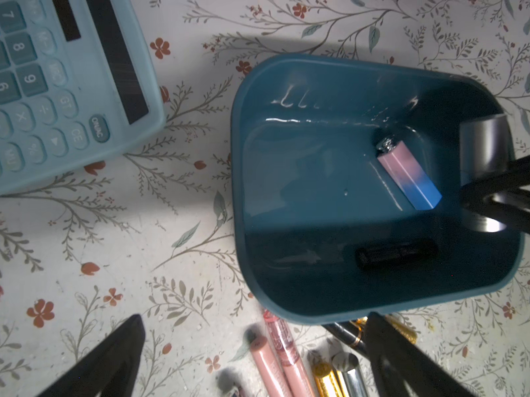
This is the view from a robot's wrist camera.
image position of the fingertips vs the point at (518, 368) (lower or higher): higher
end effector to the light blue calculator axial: 4 inches
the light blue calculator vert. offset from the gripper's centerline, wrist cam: up 3 inches
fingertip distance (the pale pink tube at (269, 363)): 4 inches
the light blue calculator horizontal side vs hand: left
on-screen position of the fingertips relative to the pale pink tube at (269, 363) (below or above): above
